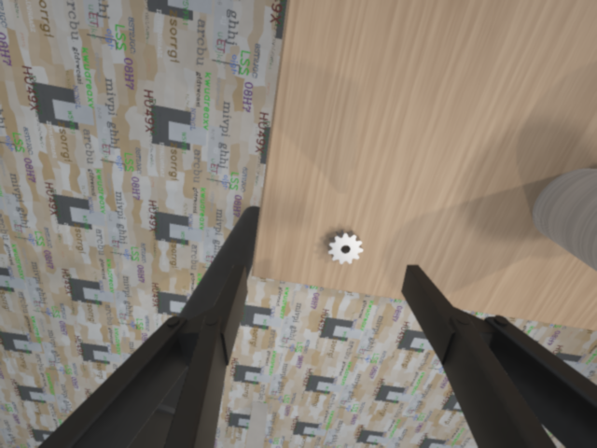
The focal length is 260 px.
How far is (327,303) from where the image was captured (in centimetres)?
104.9

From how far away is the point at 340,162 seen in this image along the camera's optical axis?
0.196 m

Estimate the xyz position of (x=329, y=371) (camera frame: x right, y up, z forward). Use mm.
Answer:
(144, -675, 1192)

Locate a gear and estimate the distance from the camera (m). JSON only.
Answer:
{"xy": [347, 250], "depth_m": 0.217}

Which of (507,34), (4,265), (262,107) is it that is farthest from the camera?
(4,265)

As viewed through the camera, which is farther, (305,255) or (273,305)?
(273,305)

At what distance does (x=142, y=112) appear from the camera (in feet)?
2.583

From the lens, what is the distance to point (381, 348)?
113.6cm

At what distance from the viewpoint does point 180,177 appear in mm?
862

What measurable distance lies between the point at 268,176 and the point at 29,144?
1.065 m

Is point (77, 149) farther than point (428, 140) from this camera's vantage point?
Yes

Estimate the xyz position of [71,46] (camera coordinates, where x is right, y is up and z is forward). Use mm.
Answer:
(-634, 496, 725)

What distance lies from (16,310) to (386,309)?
5.035ft

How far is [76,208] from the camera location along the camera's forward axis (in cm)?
90.7

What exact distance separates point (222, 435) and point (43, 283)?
1.135 metres

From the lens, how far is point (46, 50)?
2.395 feet

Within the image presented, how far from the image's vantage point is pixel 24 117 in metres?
0.797

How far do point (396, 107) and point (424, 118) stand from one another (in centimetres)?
2.2
